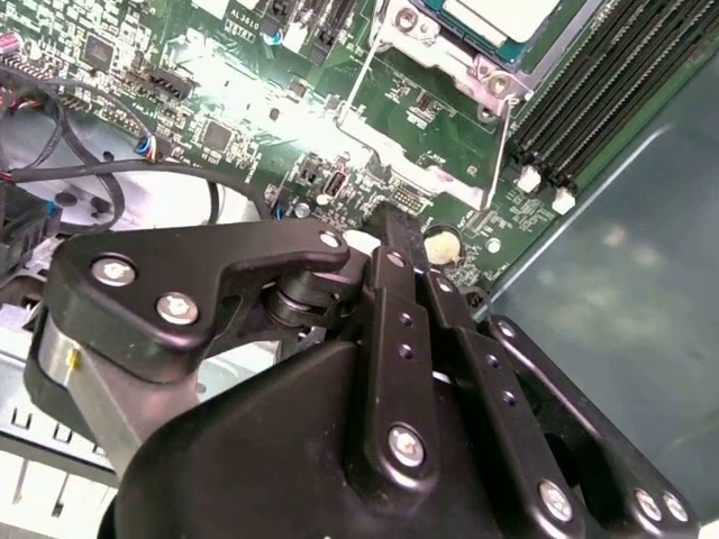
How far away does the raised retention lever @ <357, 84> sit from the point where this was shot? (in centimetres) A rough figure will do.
approximately 19 cm

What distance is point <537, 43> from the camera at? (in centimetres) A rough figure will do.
approximately 18 cm

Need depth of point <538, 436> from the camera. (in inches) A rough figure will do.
approximately 3 in

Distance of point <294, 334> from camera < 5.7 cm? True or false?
false

